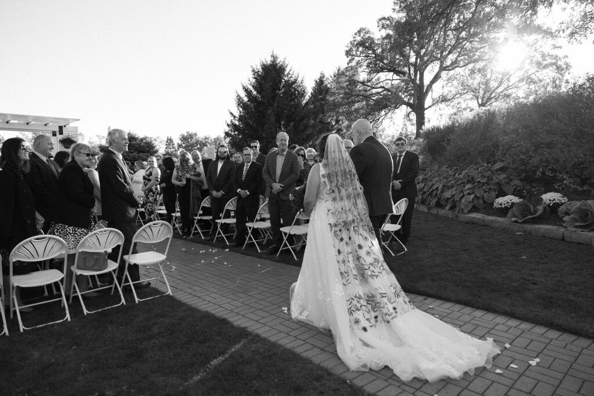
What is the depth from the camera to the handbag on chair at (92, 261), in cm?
457.8
